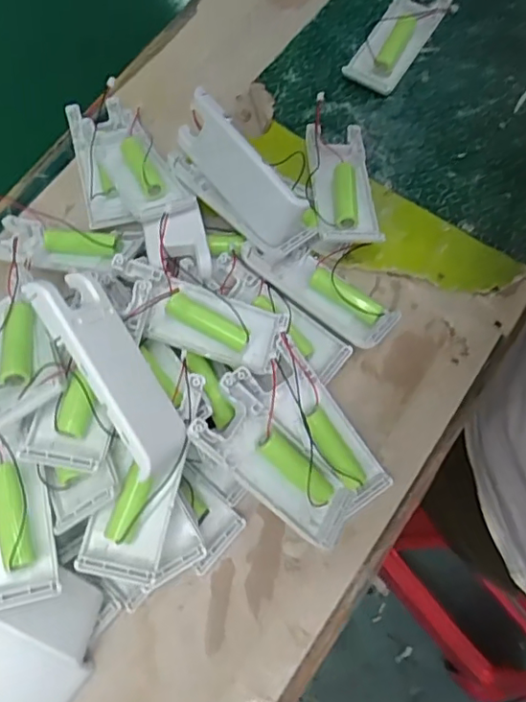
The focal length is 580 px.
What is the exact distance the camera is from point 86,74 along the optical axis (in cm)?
106.8

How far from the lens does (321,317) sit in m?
0.371

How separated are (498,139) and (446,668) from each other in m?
0.892

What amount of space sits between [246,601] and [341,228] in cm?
23.1

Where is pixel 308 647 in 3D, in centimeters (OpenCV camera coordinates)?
(2.5, 16.0, 31.6)

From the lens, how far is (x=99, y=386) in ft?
0.848

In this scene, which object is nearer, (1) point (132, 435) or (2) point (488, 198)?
(1) point (132, 435)

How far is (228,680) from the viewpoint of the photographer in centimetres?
31.1

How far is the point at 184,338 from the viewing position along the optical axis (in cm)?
32.6

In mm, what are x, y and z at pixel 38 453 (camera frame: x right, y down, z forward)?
(-105, 48, 269)

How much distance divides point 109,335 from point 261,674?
7.76 inches

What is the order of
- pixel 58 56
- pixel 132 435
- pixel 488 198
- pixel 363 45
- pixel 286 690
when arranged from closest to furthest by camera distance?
pixel 132 435, pixel 286 690, pixel 488 198, pixel 363 45, pixel 58 56

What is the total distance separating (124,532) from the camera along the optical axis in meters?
0.275

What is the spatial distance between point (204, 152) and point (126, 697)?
1.048 ft

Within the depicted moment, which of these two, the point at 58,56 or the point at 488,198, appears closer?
the point at 488,198

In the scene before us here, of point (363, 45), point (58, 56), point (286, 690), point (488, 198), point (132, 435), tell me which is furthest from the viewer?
point (58, 56)

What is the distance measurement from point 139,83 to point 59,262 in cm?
16.9

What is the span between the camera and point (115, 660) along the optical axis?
0.314m

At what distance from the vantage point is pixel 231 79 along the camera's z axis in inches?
17.92

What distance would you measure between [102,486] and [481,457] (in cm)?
29.8

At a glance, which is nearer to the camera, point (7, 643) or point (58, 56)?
point (7, 643)

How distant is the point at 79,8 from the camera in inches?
35.09

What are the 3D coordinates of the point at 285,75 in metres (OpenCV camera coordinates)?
(0.017, -0.210, 0.445)
